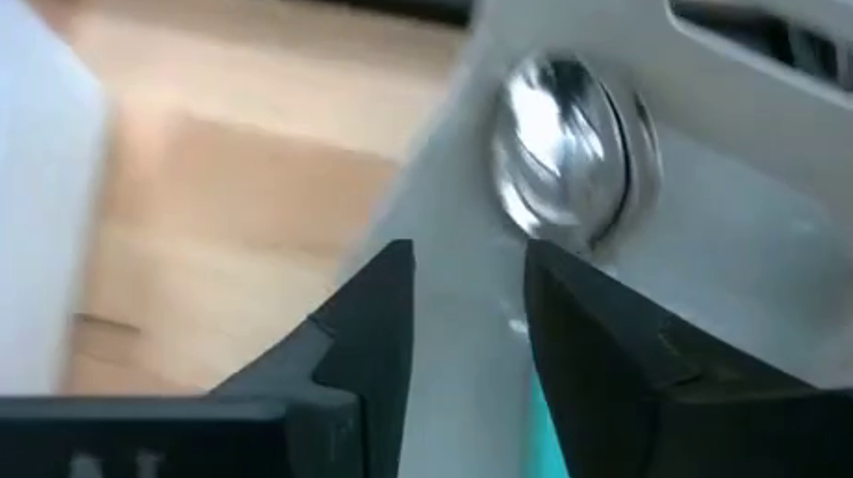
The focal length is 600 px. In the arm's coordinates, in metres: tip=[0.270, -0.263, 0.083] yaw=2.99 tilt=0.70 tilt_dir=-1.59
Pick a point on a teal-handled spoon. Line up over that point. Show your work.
Teal-handled spoon: at (562, 171)
Spot straight below the gripper: (489, 314)
Gap right in the image ≈ 0.022 m
Gap up in the image ≈ 0.039 m
Image right, in the arm's axes = (cos(yaw), sin(yaw)) = (cos(2.99), sin(2.99)) = (-0.989, 0.151)
Image up, in the arm's axes = (-sin(yaw), cos(yaw)) = (-0.151, -0.989)
Move = gap right · image right + gap up · image up = 0.022 · (-0.989, 0.151) + 0.039 · (-0.151, -0.989) = (-0.028, -0.035) m
Goal = tip + move = (0.270, -0.263) + (-0.028, -0.035) = (0.242, -0.298) m
Distance to move = √((-0.028)² + (-0.035)²) = 0.045 m
Lined up before moving (within 0.02 m)? 0.045 ≥ 0.02, so no
